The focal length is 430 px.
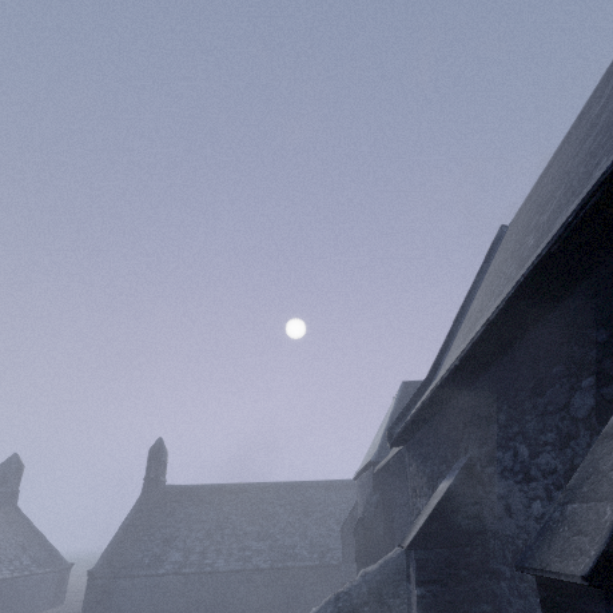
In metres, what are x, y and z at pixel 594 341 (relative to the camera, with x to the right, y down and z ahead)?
(2.32, 0.28, 3.17)

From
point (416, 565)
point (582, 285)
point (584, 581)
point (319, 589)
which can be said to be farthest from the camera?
point (319, 589)

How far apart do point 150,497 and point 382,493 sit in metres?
25.9

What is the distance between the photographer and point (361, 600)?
780 cm

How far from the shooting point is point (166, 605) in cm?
2756

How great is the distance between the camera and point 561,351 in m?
3.62

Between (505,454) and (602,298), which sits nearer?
(602,298)

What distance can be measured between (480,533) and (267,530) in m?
30.1

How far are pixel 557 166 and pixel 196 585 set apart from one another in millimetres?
31631

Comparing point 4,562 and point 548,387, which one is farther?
point 4,562

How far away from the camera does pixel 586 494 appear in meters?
1.96

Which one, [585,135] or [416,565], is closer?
[416,565]

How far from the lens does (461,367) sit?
5242mm

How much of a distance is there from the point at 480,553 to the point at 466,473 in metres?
1.02

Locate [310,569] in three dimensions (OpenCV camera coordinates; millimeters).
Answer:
(367, 18169, 28118)

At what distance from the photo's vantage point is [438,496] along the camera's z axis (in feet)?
18.7

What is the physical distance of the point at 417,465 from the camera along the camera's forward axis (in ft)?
29.4

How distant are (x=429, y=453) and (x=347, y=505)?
29160 mm

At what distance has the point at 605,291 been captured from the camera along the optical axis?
3069 mm

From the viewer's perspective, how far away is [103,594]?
27.8 m

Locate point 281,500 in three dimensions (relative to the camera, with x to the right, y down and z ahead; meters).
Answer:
(-1.96, 16.24, 34.79)

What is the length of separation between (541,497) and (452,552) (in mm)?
1937

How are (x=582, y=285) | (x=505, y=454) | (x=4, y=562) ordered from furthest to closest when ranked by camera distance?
(x=4, y=562) > (x=505, y=454) > (x=582, y=285)
